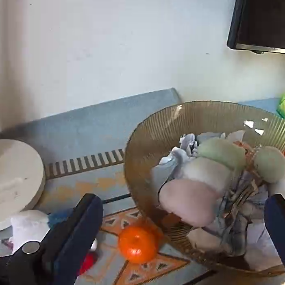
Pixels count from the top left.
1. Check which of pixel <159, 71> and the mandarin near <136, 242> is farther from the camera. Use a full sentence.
Comparing pixel <159, 71> with the mandarin near <136, 242>, the object at greater depth is pixel <159, 71>.
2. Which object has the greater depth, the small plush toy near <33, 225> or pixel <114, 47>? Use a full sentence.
Between the small plush toy near <33, 225> and pixel <114, 47>, the more distant from the lens is pixel <114, 47>.
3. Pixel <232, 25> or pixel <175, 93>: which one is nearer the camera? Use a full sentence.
From the camera's viewpoint, the closer of pixel <232, 25> and pixel <175, 93> is pixel <232, 25>.
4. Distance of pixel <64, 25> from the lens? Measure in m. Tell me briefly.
The camera depth at pixel <64, 25> is 0.311 m.
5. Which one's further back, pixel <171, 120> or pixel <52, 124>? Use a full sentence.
From the camera's viewpoint, the farther of pixel <171, 120> and pixel <52, 124> is pixel <52, 124>.
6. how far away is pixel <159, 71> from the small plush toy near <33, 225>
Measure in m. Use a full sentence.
A straight line from the small plush toy near <33, 225> to pixel <159, 71> would be 0.315 m long.
